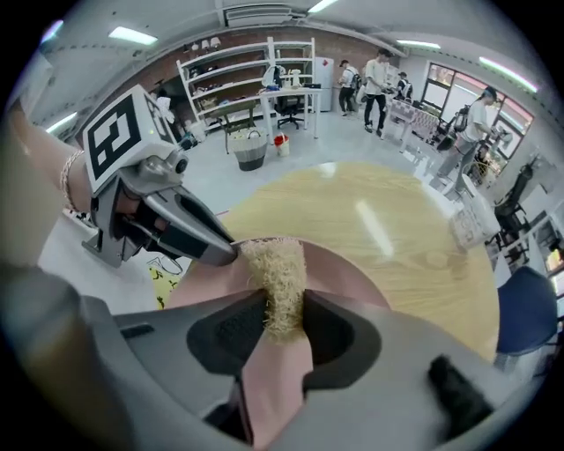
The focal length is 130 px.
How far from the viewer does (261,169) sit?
5.220 ft

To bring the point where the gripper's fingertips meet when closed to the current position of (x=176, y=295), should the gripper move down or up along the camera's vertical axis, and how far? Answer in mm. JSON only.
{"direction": "down", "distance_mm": 31}

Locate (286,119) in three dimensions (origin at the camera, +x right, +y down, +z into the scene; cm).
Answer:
(4.3, -223.8, 236.4)

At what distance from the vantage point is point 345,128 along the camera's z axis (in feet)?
7.612

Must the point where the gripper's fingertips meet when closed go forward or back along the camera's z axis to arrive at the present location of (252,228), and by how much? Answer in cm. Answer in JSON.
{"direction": "forward", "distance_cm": 8.2}

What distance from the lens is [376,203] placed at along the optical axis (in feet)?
0.632

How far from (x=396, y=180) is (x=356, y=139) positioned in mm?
2544

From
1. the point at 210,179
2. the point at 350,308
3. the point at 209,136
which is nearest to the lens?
the point at 350,308

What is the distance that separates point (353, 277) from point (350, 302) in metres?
0.059

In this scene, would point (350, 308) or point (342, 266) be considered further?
point (342, 266)

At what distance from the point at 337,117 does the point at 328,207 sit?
4.034m

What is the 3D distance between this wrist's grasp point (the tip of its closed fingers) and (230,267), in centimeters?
7.2

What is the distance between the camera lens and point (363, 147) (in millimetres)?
1835

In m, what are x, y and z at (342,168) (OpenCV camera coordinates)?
(0.119, -0.117, 0.250)

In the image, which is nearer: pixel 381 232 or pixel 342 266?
pixel 342 266

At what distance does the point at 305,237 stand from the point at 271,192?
0.341 ft

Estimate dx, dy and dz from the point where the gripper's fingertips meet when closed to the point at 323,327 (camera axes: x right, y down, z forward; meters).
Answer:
(0.033, 0.014, -0.033)

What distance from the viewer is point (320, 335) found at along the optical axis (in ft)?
0.251

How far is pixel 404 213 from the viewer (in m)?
0.176

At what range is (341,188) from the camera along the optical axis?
218mm

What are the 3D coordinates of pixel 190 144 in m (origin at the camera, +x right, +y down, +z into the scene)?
(-2.175, -1.889, 2.413)

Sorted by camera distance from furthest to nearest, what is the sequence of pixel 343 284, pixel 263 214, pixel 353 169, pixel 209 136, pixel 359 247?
pixel 209 136 → pixel 353 169 → pixel 263 214 → pixel 359 247 → pixel 343 284

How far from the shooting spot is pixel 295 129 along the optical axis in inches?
90.53

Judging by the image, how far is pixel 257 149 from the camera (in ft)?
4.263

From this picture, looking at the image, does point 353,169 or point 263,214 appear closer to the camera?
point 263,214

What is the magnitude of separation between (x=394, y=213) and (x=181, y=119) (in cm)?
432.6

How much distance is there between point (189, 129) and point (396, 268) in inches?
164.77
